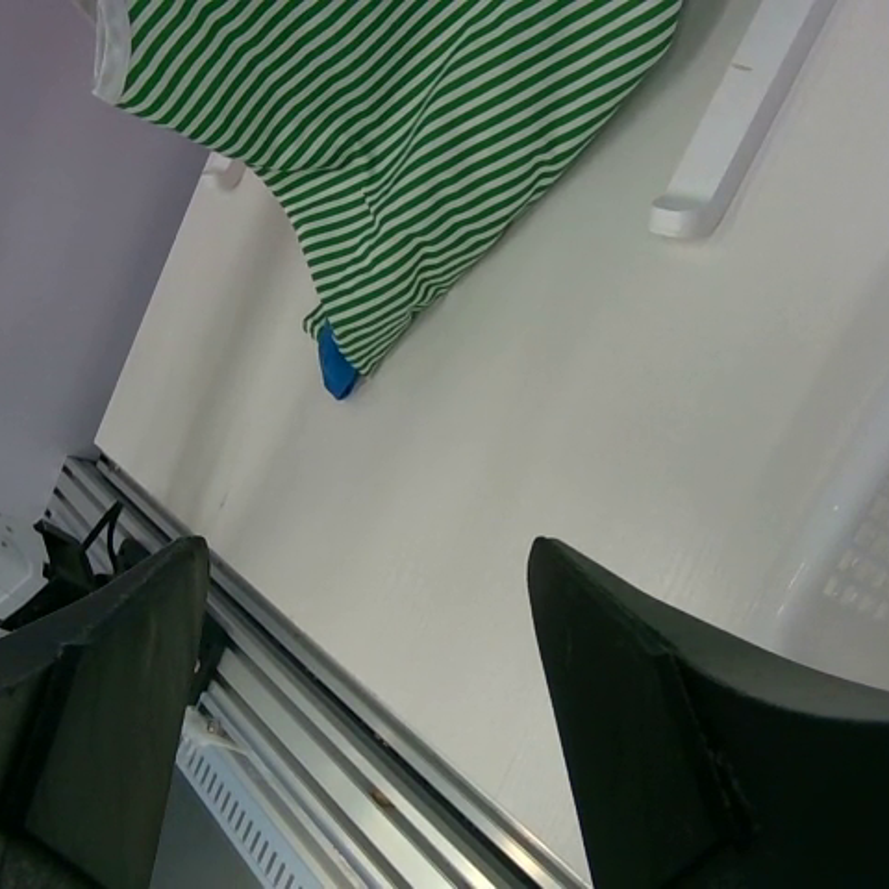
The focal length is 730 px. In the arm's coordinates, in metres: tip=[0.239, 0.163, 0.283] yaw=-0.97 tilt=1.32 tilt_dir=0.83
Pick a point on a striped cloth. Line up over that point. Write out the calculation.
Striped cloth: pixel (402, 125)
Spot straight below the gripper: (753, 644)
Gap right in the image ≈ -0.122 m
Gap up in the image ≈ 0.320 m
Image right, in the arm's axes = (cos(yaw), sin(yaw)) = (cos(-0.97), sin(-0.97)) = (0.565, -0.825)
Image up, in the arm's axes = (-sin(yaw), cos(yaw)) = (0.825, 0.565)
Move = gap right × image right + gap up × image up = -0.122 × (0.565, -0.825) + 0.320 × (0.825, 0.565) = (0.195, 0.281) m
Target = tip + move = (0.239, 0.163) + (0.195, 0.281) = (0.434, 0.444) m
Distance to move = √(0.195² + 0.281²) = 0.342 m
Lined up to begin with (within 0.02 m)? 0.342 ≥ 0.02, so no
